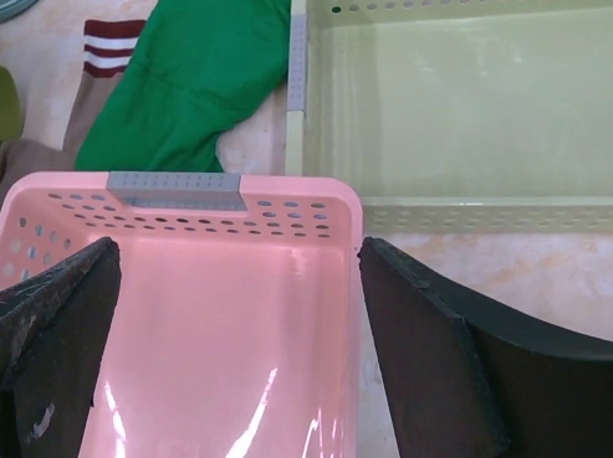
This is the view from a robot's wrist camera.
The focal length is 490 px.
What lateral offset do the fingertips have to make up to be aligned with the pink tray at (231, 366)?
Something like 1.1cm to the left.
How far forward, along the gripper's axis, is the pink tray from the tips of the jaws?
About 2.9cm along the axis.
